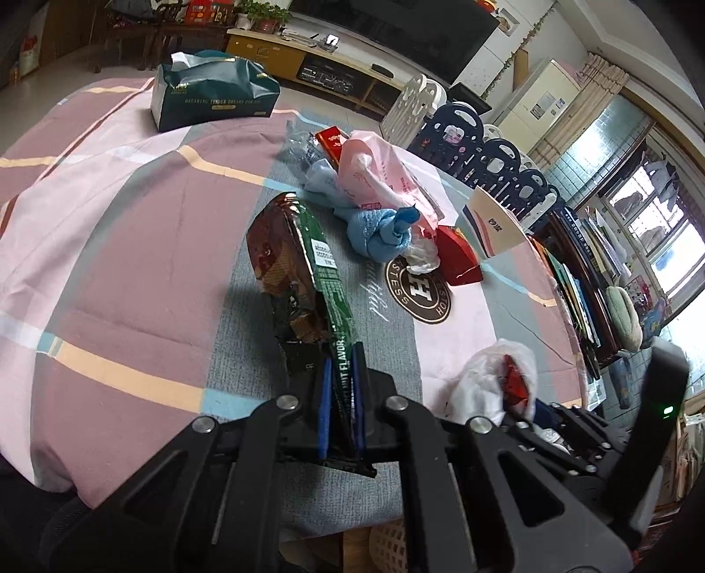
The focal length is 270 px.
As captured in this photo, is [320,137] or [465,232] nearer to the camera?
[320,137]

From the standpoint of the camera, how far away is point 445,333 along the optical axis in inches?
9.59

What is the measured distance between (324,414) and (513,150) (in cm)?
187.0

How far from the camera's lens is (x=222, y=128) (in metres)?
0.260

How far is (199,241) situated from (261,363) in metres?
0.103

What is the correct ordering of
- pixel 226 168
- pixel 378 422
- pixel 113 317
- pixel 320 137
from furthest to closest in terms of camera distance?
pixel 320 137
pixel 226 168
pixel 113 317
pixel 378 422

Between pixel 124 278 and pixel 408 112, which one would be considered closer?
pixel 124 278

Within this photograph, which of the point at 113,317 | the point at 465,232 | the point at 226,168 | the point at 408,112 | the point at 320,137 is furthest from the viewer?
the point at 408,112

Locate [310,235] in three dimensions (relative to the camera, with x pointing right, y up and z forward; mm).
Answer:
(-15, 23, 129)

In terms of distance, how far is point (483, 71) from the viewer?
5.862 feet

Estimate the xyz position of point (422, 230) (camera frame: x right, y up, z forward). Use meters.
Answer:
(0.079, 0.052, 0.254)

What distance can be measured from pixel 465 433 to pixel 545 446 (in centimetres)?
10.2

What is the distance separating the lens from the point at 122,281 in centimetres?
13.7

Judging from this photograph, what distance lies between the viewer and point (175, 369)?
0.425ft

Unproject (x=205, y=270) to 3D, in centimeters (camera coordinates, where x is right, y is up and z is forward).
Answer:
(-9.5, 0.9, 17.3)

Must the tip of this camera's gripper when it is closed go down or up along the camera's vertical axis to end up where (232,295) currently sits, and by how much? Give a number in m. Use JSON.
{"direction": "up", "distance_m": 0.027}

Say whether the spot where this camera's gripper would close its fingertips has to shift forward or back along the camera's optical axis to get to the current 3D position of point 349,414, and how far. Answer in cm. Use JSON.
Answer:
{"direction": "back", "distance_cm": 3.0}

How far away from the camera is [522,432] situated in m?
0.119

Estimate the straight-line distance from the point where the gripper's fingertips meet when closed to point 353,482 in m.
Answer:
0.090

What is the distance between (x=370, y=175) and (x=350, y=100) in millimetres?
2164

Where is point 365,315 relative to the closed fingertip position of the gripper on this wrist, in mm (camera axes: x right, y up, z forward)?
(19, 9, 84)

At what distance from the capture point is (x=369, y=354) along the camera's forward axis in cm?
19.5

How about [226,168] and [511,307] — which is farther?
[511,307]

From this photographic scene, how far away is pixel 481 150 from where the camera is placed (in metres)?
1.345

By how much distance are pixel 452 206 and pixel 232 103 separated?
14.64 inches

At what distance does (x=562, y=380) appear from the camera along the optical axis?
309mm
